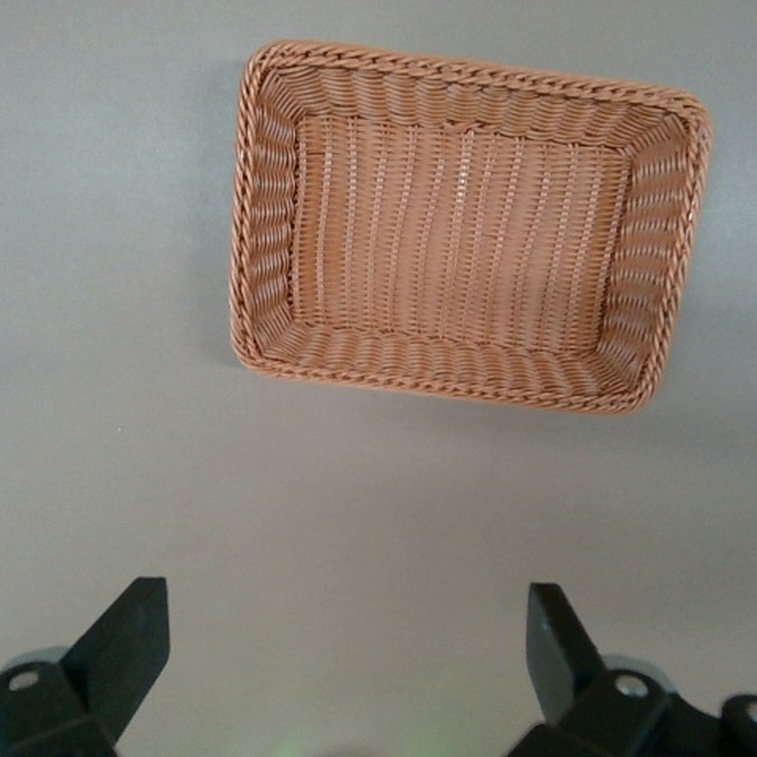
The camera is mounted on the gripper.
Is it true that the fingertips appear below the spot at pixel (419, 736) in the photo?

no

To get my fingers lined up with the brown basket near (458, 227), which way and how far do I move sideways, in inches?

right by 2.7

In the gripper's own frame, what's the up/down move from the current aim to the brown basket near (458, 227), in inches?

up by 6.4

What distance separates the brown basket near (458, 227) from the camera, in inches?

20.3

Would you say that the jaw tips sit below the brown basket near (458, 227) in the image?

yes

